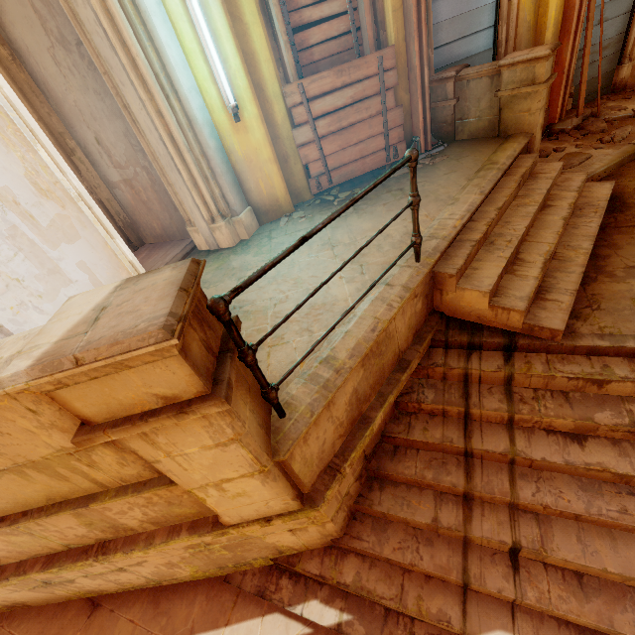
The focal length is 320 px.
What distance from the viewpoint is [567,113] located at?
564 centimetres

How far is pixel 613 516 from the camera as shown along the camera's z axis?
2365mm

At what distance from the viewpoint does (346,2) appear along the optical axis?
4172mm

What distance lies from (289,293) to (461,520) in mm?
2581

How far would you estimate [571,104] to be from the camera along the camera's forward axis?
18.7ft

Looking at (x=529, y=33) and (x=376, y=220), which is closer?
(x=376, y=220)

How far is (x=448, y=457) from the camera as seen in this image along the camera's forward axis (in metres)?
2.98

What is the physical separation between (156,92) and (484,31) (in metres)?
5.11

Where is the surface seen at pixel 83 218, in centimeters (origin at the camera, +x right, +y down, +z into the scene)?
(-182, -77, 247)

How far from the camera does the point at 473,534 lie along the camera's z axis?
8.64ft

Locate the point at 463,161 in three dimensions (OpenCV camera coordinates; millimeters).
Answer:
(2135, -2280, 4633)

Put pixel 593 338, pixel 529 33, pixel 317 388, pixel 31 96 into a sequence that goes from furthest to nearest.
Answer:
1. pixel 529 33
2. pixel 31 96
3. pixel 593 338
4. pixel 317 388

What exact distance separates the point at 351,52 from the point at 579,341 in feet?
15.3

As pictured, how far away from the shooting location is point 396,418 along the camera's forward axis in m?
3.23

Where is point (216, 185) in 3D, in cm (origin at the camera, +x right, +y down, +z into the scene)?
(-135, -178, 426)

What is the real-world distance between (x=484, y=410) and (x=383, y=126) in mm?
4381

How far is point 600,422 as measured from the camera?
8.31 ft

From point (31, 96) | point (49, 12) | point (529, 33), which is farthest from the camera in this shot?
point (529, 33)

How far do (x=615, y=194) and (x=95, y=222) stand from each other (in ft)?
20.0

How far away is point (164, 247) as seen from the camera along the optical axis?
530 cm

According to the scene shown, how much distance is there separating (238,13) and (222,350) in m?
4.32

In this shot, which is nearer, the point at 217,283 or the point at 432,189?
the point at 217,283

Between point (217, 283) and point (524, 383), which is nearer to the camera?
point (524, 383)
